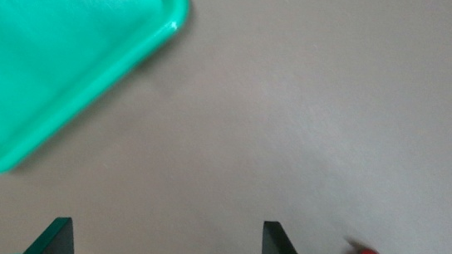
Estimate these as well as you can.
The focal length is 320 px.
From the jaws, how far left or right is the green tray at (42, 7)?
11.8 cm to the left

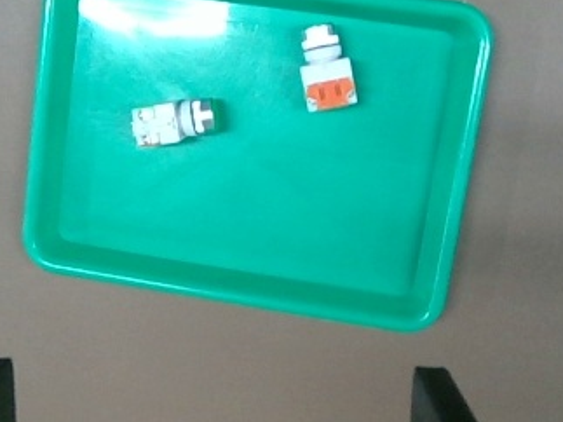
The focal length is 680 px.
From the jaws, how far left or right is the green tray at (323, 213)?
6.3 cm to the right

